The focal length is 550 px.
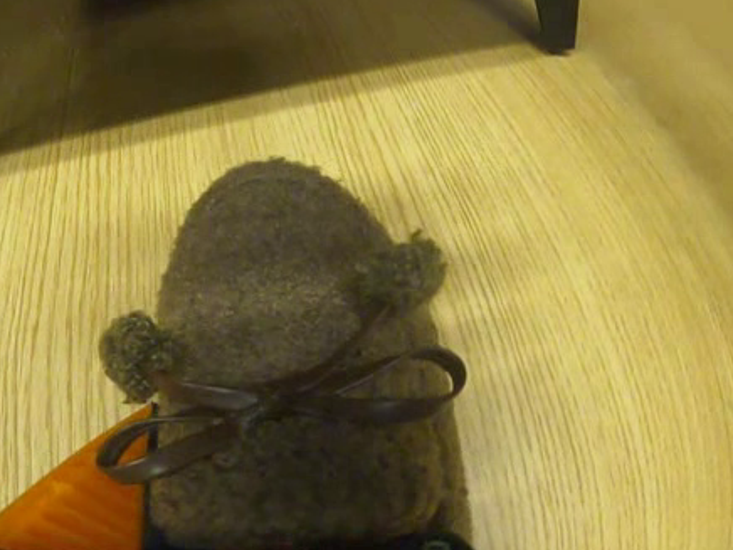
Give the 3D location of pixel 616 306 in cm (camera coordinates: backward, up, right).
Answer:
(-19.7, -1.7, 9.8)

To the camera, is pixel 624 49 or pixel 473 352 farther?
pixel 624 49

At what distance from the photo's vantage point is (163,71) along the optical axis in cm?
23.6

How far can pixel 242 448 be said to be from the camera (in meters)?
0.101

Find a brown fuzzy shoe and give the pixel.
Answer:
[284,305]

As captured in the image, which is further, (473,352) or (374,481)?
(473,352)

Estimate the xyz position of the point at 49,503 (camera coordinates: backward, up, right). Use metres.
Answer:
(-0.088, -0.055, -0.056)

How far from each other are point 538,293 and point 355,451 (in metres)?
0.117

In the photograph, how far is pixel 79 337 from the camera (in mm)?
169

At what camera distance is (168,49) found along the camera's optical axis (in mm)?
244

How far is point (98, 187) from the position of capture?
0.655 feet

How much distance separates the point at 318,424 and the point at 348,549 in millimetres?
32

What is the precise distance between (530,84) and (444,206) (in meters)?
0.099

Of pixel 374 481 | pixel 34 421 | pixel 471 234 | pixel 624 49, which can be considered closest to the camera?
pixel 374 481

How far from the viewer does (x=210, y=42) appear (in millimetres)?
248

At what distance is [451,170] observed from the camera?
22.0cm

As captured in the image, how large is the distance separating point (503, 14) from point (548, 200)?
0.146 metres

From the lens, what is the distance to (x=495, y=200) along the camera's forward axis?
214mm
